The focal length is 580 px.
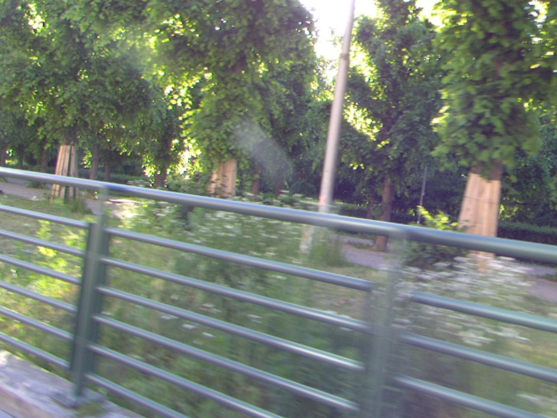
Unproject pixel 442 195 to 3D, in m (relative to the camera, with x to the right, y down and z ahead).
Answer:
(10.02, -0.80, 34.18)

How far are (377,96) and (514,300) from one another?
15770mm

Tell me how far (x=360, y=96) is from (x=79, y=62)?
826cm

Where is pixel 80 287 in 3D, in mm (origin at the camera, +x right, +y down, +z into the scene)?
(-1938, 767, 6301)

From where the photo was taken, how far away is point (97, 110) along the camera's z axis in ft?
57.5

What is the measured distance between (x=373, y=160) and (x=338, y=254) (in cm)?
708

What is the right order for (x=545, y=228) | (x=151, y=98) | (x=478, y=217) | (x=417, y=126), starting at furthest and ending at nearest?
(x=545, y=228)
(x=151, y=98)
(x=417, y=126)
(x=478, y=217)

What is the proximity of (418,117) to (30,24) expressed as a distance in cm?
1147

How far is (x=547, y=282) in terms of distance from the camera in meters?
14.5

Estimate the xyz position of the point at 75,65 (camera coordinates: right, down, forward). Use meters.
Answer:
(-5.68, -3.95, 18.21)

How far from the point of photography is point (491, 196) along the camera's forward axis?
9.45 meters

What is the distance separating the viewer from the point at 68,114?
17606 mm

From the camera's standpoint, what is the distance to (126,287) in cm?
531

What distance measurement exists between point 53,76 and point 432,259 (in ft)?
43.5

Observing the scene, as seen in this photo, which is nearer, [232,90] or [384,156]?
[232,90]

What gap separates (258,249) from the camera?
5.44m

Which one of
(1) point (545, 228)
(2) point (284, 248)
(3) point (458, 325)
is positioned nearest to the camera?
(2) point (284, 248)

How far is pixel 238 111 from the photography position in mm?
13587

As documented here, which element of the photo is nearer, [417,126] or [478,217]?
[478,217]

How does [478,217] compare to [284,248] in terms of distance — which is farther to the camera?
[478,217]

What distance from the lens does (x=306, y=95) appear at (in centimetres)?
2260

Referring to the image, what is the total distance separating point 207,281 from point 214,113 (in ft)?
30.4

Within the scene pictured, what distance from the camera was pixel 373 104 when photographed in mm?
18249
